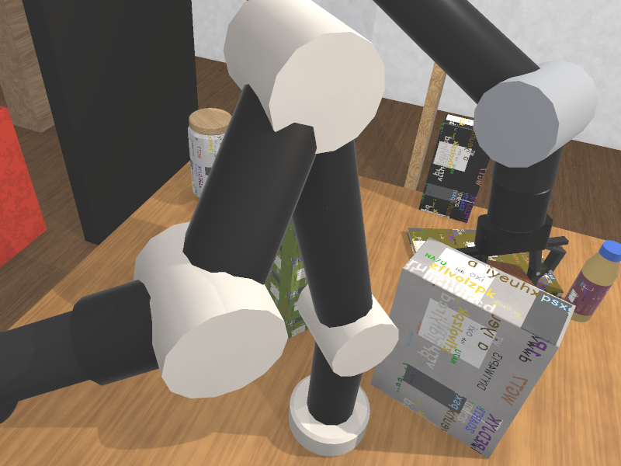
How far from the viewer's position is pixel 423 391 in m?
0.591

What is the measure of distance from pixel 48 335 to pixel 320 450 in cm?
36.4

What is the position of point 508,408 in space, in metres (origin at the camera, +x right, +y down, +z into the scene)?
(0.204, 0.182, 0.526)

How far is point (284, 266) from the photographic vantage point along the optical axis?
0.622 m

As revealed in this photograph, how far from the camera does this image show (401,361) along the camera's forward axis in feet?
1.931

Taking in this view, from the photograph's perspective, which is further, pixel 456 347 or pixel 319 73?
pixel 456 347

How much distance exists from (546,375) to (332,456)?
1.042ft

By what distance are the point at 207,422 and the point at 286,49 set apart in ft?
1.539

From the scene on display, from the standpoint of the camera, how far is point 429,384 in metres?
0.580

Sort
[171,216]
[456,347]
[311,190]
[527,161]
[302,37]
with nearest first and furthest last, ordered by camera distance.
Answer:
[302,37] < [311,190] < [527,161] < [456,347] < [171,216]

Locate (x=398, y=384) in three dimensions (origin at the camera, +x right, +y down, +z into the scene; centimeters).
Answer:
(10.6, 18.3, 61.3)

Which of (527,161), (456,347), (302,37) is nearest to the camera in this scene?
(302,37)

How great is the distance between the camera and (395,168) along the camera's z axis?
2.799 metres

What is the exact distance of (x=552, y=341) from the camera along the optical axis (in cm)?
45.6

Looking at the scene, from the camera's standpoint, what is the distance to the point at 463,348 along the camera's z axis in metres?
0.520

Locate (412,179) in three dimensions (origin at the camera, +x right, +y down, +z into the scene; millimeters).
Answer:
(481, -250, 2394)

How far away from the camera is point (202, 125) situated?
2.694 ft

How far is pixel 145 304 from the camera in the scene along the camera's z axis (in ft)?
0.910

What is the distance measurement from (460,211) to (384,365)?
1.338ft

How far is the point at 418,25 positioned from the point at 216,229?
341mm

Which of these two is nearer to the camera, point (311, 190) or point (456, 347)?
point (311, 190)

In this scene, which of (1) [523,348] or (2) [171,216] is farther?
(2) [171,216]

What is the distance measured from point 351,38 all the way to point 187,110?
7.828ft
